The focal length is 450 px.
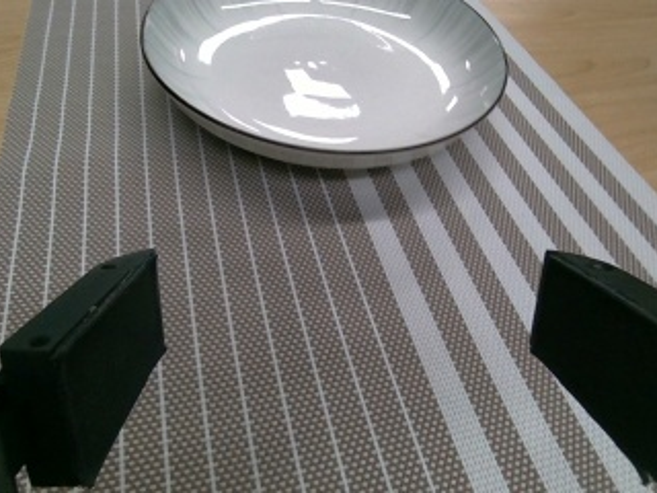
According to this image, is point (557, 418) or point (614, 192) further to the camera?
point (614, 192)

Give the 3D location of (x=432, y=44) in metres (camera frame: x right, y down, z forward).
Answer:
(0.061, -0.119, 0.265)

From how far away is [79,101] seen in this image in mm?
218

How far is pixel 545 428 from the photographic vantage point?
15.1 centimetres

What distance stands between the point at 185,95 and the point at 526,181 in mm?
168

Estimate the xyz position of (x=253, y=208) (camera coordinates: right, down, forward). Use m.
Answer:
(-0.033, -0.016, 0.191)

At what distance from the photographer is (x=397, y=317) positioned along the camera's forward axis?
16.9 centimetres

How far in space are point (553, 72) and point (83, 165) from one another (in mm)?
274

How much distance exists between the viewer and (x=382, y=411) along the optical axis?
0.15 meters

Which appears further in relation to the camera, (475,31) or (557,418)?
(475,31)

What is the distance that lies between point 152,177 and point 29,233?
5.3 cm

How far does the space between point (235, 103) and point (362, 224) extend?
0.303 feet

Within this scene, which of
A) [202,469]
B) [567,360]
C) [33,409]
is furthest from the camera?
[202,469]

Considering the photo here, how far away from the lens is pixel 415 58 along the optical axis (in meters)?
0.27

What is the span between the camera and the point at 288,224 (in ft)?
0.62

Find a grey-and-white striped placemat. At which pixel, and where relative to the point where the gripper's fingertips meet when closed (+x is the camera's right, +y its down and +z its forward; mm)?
(284, 309), offset (-21, 16, 52)

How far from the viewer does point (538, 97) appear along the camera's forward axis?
264mm

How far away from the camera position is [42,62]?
0.762ft
